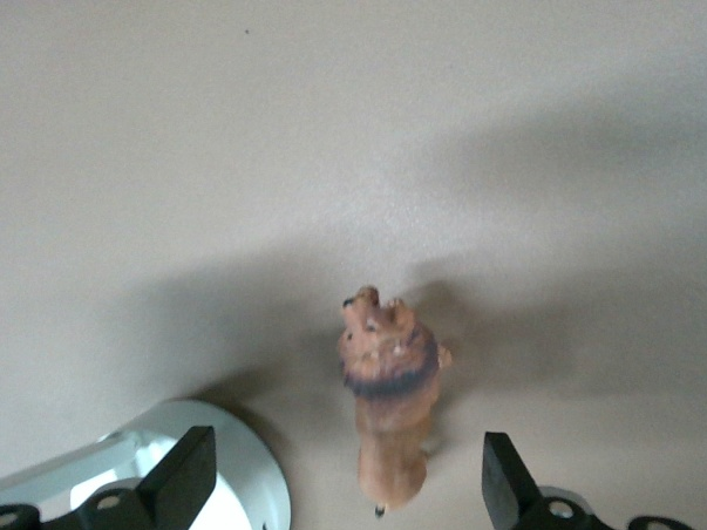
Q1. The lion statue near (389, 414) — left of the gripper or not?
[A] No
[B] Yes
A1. [A] No

